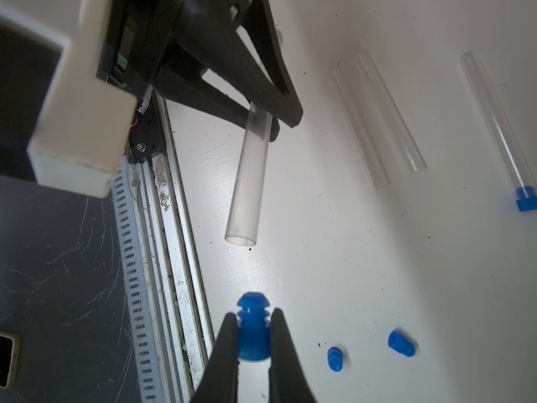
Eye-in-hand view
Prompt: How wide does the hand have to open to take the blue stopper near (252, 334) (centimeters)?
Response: around 1.2 cm

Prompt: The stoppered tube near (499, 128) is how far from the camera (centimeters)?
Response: around 22.6 cm

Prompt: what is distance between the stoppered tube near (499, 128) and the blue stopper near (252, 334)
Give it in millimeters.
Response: around 309 mm

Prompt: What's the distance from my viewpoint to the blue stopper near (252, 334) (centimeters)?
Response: around 8.6 cm

